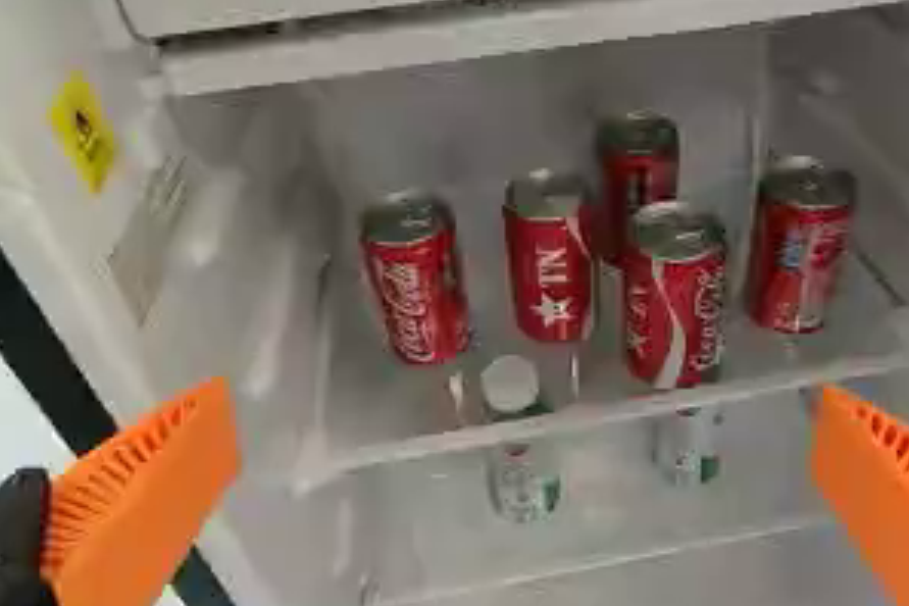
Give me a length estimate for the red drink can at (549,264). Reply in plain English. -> Tip to tip, the red drink can at (549,264) measures about 111 mm.
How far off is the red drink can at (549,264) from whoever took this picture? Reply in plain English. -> The depth at the red drink can at (549,264) is 443 mm.
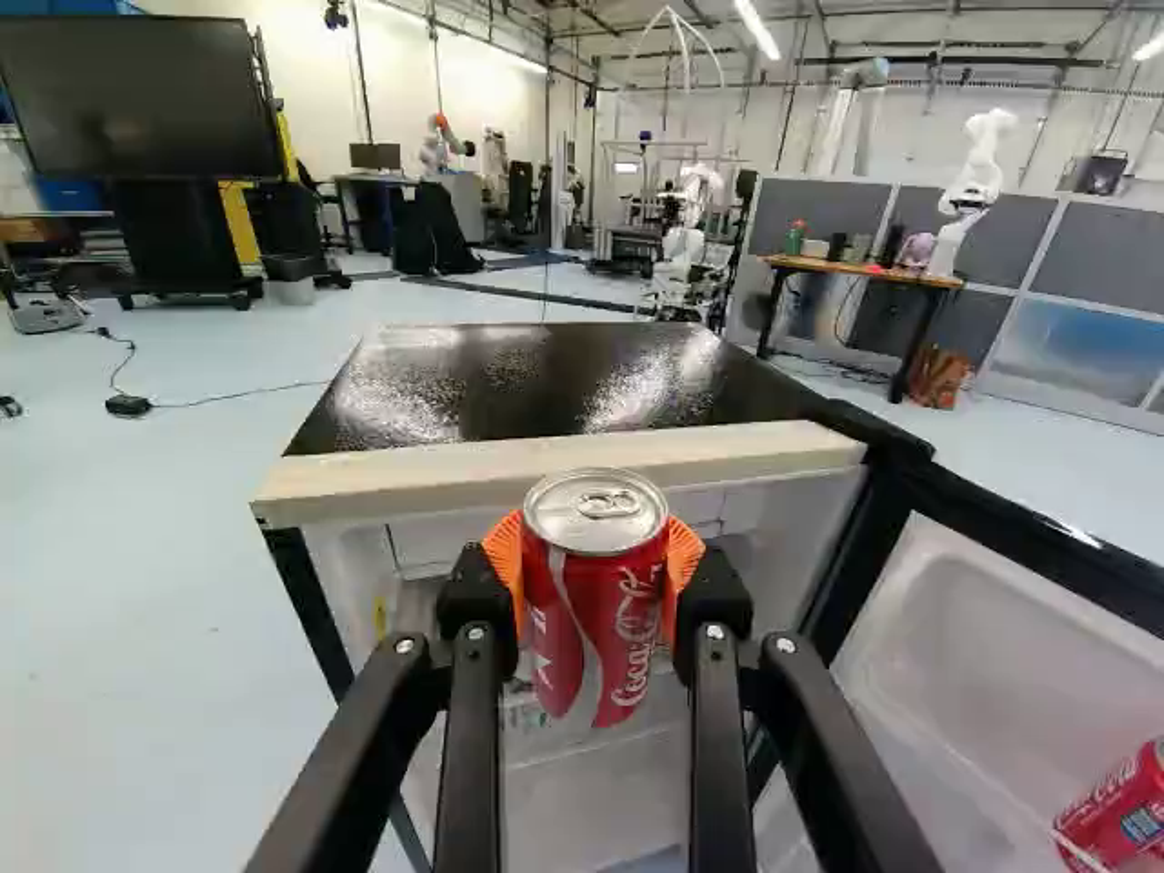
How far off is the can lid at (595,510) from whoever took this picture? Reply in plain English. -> The depth at the can lid at (595,510) is 160 mm.
